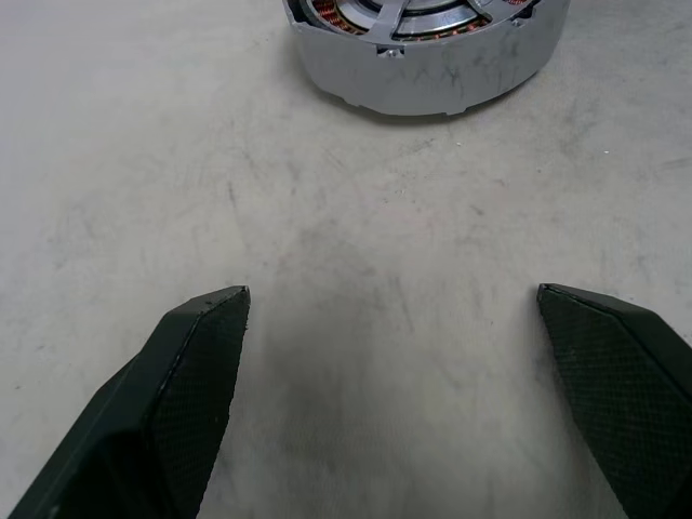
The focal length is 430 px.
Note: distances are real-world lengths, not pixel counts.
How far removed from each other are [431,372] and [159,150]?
10.2 centimetres

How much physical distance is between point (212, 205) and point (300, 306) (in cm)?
4.1

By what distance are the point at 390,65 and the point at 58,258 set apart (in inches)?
3.96

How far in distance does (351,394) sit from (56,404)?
63 mm

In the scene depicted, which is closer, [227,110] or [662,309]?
[662,309]

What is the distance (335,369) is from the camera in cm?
8.7

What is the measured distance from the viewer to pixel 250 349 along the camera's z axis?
0.09 metres

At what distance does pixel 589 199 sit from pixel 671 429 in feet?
0.18

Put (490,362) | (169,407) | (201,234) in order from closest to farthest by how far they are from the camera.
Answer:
1. (169,407)
2. (490,362)
3. (201,234)

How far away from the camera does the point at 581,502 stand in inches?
2.56

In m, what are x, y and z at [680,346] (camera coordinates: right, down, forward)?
(0.051, 0.013, 0.063)

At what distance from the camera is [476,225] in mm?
99

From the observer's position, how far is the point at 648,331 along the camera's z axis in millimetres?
66

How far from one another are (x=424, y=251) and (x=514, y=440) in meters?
0.04

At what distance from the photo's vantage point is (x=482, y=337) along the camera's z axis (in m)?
0.09

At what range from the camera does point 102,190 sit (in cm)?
12.4

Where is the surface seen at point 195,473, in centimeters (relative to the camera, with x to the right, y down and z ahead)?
(-2.5, 3.5, 7.0)

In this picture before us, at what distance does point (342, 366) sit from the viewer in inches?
3.43

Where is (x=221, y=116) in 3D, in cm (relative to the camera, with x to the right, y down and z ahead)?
(-3.8, -4.5, 13.1)

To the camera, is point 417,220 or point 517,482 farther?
point 417,220

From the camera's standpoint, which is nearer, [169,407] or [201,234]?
[169,407]

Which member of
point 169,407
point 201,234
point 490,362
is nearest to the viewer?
point 169,407

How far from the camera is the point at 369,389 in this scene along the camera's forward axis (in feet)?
0.28
